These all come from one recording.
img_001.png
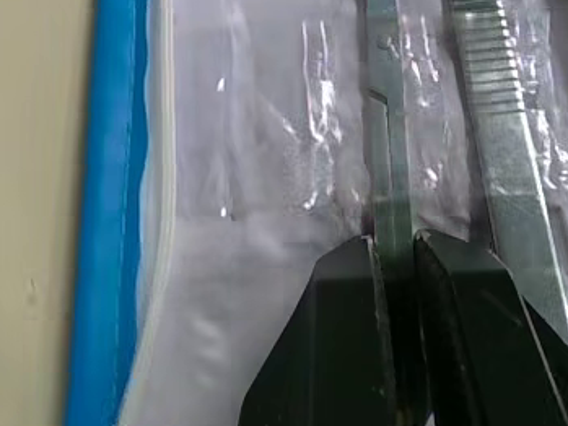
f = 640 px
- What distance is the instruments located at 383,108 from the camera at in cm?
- roughly 11.1 cm
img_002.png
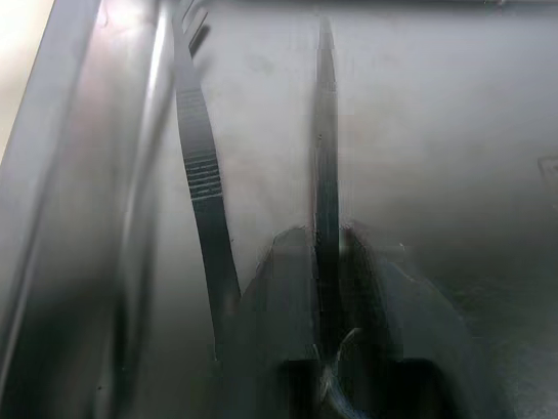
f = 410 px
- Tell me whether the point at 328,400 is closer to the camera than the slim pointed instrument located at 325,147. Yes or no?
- yes
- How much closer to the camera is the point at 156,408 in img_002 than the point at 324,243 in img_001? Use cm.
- 2.3 cm
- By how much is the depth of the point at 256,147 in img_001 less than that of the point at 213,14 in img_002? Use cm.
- 2.0 cm
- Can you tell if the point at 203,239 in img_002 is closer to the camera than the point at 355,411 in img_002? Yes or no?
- no
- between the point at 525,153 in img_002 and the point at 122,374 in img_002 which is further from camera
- the point at 525,153 in img_002
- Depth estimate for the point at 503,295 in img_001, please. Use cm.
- roughly 7.3 cm
